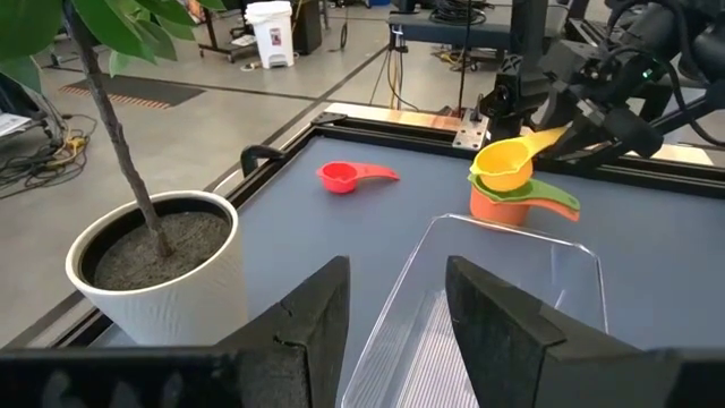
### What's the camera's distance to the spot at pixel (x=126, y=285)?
approximately 0.29 m

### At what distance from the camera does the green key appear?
no green key visible

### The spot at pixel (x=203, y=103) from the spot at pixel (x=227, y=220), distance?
approximately 3.28 m

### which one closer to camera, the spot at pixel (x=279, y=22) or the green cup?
the green cup

